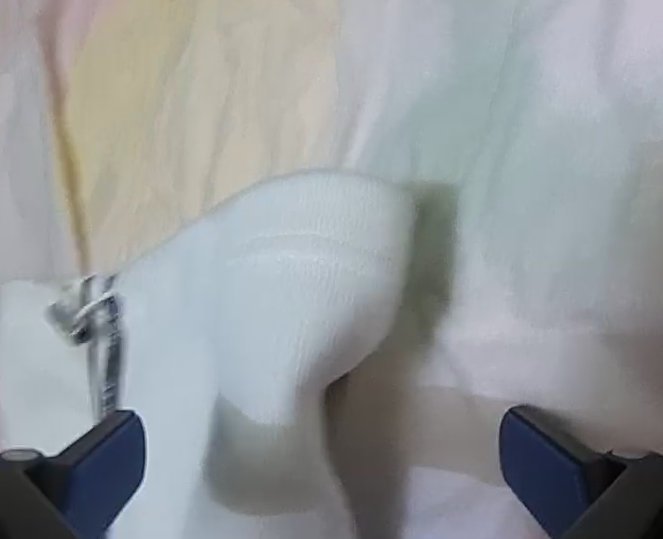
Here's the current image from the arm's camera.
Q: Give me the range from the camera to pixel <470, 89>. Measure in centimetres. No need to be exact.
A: 21 cm
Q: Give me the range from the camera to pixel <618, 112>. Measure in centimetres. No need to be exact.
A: 17 cm
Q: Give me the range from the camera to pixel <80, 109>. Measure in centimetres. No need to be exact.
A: 41 cm
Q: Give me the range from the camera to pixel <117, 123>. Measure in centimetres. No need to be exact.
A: 37 cm
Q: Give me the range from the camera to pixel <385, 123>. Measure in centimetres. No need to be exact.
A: 23 cm
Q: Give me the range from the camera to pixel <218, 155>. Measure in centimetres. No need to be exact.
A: 29 cm
